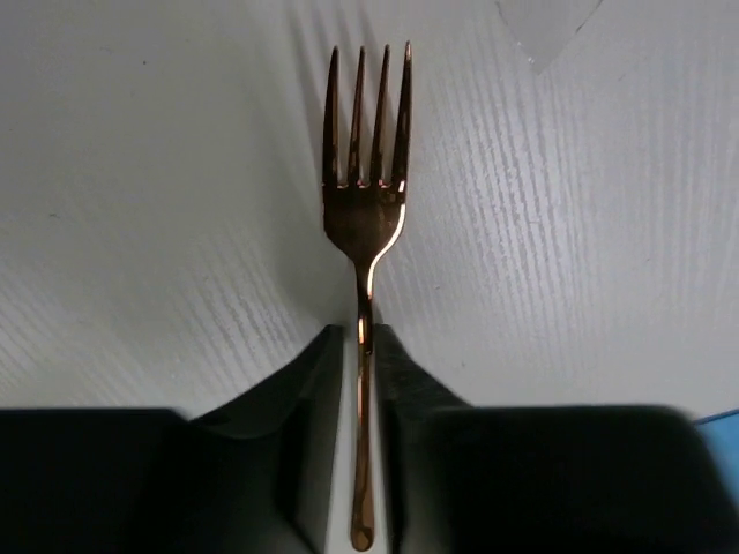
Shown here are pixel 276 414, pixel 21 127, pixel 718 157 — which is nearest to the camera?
pixel 276 414

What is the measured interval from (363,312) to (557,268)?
6.3 centimetres

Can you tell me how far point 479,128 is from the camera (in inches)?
4.67

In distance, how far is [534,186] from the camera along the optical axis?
0.421ft

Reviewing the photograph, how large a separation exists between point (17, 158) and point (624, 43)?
0.153 metres

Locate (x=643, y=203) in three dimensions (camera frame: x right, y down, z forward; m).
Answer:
(0.082, -0.024, 0.135)

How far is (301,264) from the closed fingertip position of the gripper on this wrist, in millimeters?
31

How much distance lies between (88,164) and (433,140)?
0.088m

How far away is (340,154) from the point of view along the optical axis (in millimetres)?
117

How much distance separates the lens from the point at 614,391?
0.175 metres

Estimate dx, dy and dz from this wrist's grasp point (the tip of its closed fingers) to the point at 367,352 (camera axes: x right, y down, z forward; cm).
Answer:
(0.4, 0.7, 0.1)

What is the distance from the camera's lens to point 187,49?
0.103m

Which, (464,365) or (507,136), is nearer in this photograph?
(507,136)

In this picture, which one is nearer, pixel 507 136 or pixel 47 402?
pixel 507 136

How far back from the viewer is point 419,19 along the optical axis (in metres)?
0.104

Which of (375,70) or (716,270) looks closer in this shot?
(375,70)

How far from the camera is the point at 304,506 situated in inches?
2.92

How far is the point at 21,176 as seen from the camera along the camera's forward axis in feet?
0.370

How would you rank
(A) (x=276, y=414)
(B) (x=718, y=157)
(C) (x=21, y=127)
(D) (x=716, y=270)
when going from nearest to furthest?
(A) (x=276, y=414) < (C) (x=21, y=127) < (B) (x=718, y=157) < (D) (x=716, y=270)

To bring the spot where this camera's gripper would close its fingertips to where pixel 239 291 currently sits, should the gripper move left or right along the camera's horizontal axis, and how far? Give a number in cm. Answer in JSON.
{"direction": "left", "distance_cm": 3.4}

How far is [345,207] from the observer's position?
0.407 feet

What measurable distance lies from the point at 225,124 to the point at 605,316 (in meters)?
0.135

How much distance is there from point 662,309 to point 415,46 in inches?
4.82

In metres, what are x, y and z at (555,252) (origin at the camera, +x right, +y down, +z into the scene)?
(0.057, -0.010, 0.140)

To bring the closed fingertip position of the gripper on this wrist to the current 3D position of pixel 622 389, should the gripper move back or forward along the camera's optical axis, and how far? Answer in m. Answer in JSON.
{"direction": "forward", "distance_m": 0.025}

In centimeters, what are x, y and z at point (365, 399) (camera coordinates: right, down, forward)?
(-0.3, 4.1, 15.9)

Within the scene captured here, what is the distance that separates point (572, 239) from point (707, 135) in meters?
0.045
